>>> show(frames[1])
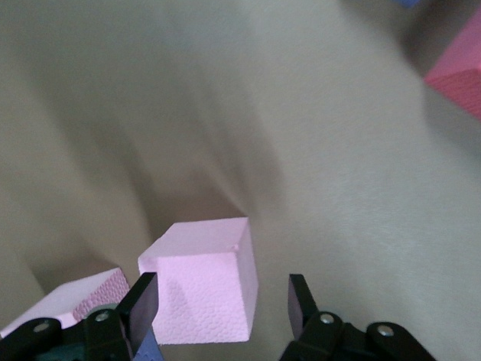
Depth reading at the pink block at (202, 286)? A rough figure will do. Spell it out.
one hundred sixty-seven millimetres
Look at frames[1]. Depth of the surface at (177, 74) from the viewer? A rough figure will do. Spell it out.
two hundred ten millimetres
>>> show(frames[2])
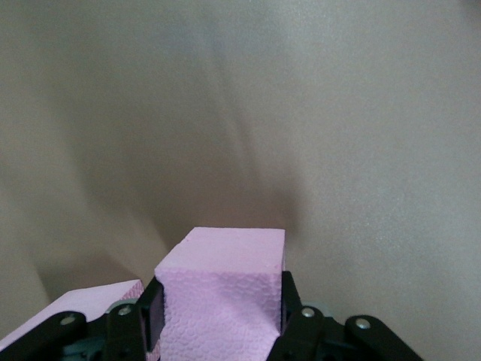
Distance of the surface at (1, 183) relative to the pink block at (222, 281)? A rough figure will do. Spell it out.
one hundred ninety millimetres
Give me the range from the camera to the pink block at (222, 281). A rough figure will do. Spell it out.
one hundred thirty millimetres
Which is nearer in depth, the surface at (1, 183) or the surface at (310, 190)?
the surface at (310, 190)
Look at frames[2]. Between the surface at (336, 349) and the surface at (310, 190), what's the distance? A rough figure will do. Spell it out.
ninety-three millimetres
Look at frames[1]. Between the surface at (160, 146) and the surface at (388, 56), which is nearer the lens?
the surface at (388, 56)
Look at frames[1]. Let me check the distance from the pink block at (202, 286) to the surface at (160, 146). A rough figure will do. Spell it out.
one hundred nine millimetres
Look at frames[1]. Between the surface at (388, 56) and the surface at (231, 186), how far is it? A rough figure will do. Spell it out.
one hundred thirty-seven millimetres
